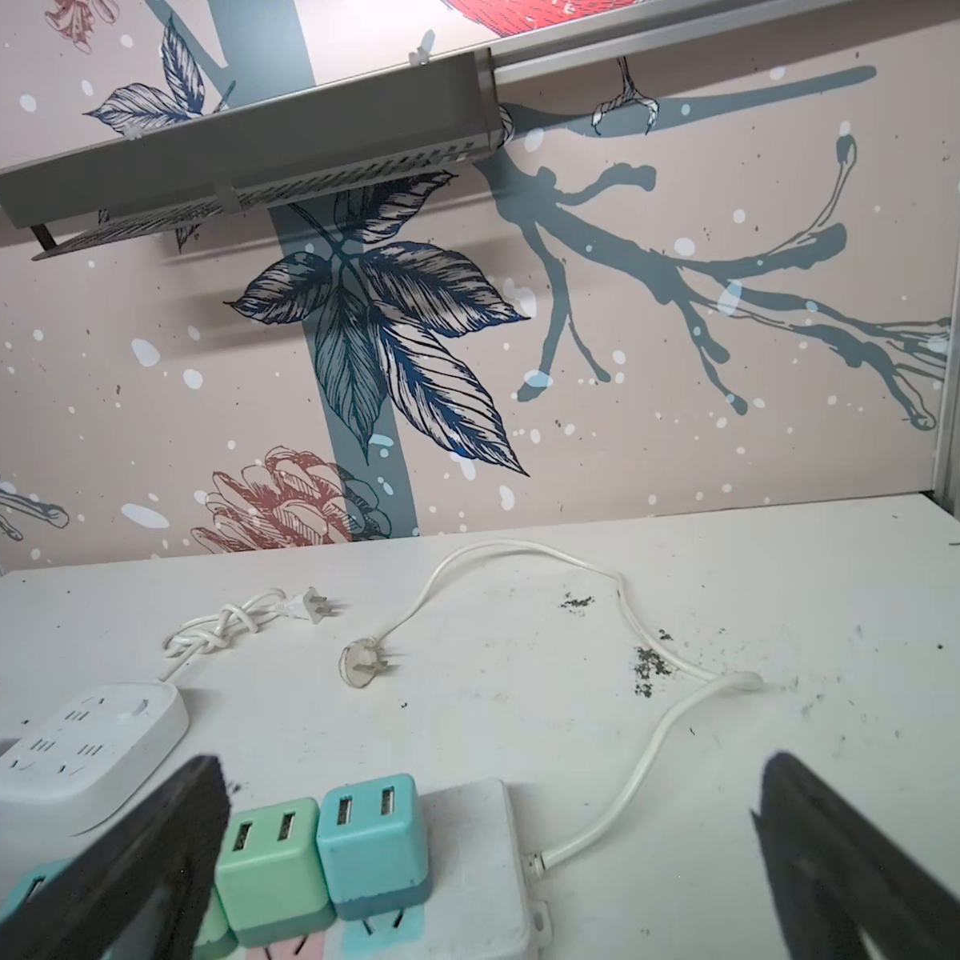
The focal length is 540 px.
After exchanging the positions of the white power strip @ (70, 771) and the teal plug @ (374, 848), would the camera see the teal plug as the nearer of the two? no
If you stood beside the camera facing the same way as the lens, which side is the white power strip on, right or left? left
Trading the positions of the teal plug and the white power strip, which of them, the white power strip or the teal plug, moves to the left? the teal plug
If the lens is focused on the white power strip, should I tell the photographer to turn the focus farther or nearer to sharpen the teal plug? nearer
